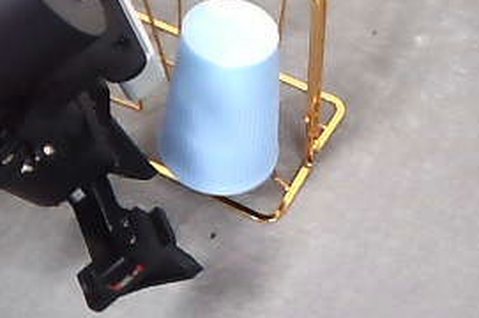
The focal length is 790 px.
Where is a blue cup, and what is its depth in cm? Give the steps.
Pixel: (220, 136)
Endpoints: (168, 97), (278, 97)
Span in pixels = 278 - 168 = 110 px
Actual span ≈ 6.6 cm
Distance = focal length · actual span / span in pixels = 790 · 6.6 / 110 = 47.4 cm
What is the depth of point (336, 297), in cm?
53.5
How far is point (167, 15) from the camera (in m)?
0.66
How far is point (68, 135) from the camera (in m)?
0.37
